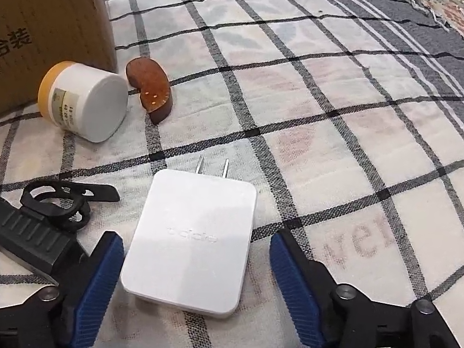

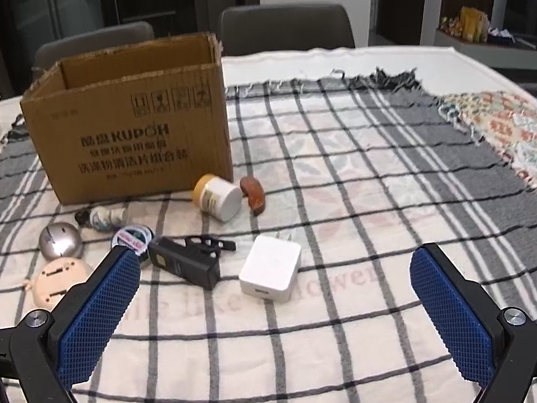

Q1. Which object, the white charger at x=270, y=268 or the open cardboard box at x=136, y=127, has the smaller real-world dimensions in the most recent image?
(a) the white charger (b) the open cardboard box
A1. a

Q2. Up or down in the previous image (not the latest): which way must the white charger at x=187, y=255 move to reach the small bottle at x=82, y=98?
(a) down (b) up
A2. b

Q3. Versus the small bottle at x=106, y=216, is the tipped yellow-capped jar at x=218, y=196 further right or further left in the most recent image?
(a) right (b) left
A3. a

